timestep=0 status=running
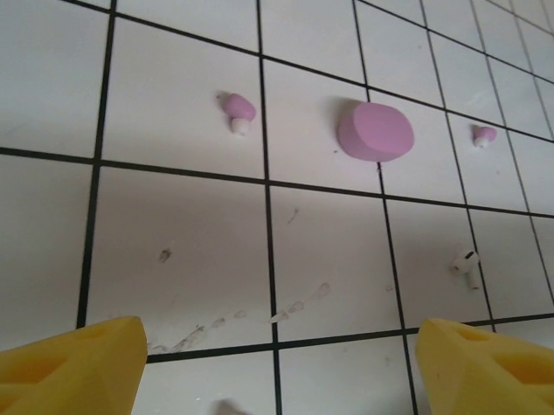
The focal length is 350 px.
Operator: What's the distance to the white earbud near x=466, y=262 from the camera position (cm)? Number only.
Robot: 28.1
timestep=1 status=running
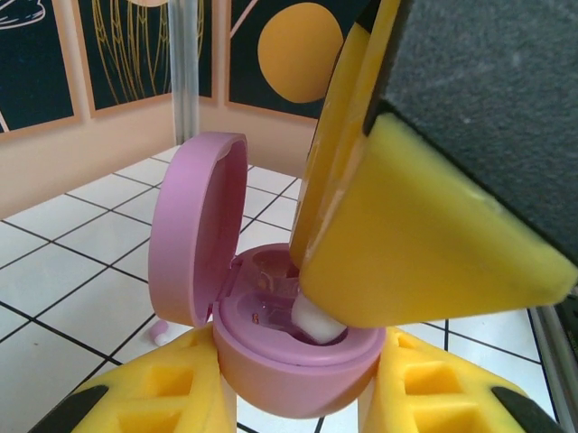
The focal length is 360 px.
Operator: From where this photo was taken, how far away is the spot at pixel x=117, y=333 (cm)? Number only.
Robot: 35.7
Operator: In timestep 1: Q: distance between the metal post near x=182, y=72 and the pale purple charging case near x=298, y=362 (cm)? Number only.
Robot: 81.6
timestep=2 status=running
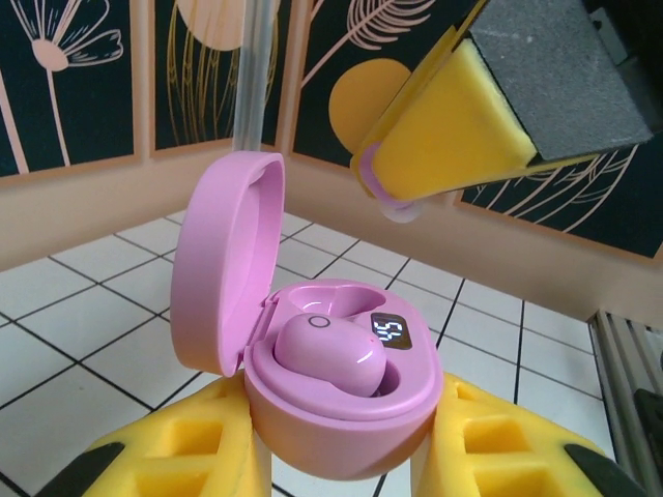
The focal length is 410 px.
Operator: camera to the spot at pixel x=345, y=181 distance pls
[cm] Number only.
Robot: 81.7
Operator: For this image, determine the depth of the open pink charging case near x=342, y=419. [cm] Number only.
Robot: 7.2
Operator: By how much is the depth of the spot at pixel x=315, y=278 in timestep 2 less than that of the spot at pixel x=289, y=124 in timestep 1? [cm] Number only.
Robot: 13.7
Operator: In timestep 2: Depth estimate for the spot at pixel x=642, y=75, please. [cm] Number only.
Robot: 11.0
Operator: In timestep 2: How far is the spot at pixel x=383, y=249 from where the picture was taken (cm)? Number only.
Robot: 75.7
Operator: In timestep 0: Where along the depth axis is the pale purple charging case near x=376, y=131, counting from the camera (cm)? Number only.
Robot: 25.1
